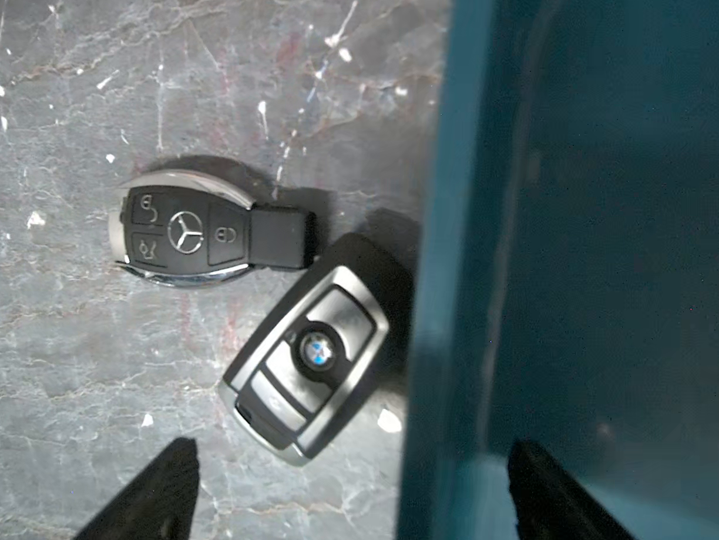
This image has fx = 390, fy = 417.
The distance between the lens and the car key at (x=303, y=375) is 4.5 in.
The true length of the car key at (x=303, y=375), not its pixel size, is 2.6 in.
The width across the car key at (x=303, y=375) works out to 1.4 in.
